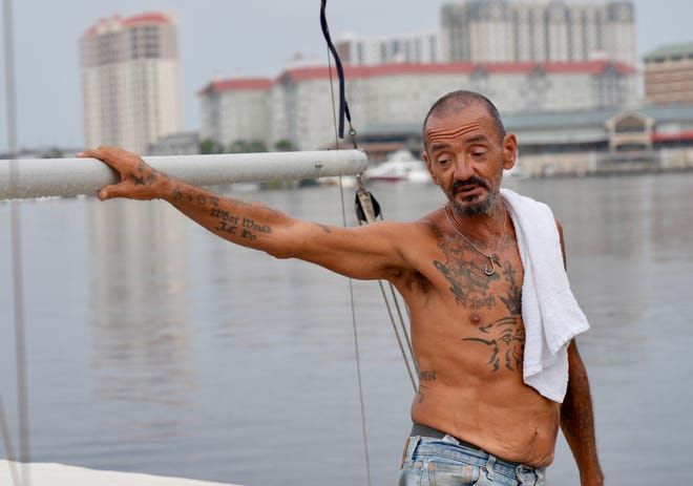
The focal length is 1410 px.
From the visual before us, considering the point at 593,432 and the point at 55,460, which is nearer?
the point at 593,432

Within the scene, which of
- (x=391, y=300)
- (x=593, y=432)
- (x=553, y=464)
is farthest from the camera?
(x=391, y=300)

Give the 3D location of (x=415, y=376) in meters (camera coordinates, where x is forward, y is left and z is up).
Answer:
(13.34, -0.65, -1.26)

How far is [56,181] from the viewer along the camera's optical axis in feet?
9.26

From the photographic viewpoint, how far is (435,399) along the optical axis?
330 centimetres

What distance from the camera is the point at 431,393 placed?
3320mm

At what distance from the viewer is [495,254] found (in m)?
3.39

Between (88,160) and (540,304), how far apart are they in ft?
3.69

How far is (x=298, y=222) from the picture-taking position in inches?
128

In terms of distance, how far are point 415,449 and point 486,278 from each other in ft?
1.48

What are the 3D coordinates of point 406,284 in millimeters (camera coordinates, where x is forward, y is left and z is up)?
(3383, -145, -101)

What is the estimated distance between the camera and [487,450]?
3.19m

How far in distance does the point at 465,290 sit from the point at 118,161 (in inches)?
36.1

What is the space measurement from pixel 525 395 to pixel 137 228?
50655 mm

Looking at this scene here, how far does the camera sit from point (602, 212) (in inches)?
1957

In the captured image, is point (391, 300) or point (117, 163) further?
point (391, 300)

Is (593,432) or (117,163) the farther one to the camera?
(593,432)

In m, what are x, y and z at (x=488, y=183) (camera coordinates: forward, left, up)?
(3.21, -0.32, 0.14)

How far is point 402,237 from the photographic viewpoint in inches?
131

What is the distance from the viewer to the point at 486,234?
340cm

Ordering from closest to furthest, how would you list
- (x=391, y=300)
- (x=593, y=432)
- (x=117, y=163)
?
1. (x=117, y=163)
2. (x=593, y=432)
3. (x=391, y=300)

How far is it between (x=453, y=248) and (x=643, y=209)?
4887cm

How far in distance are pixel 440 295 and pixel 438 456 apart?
0.40m
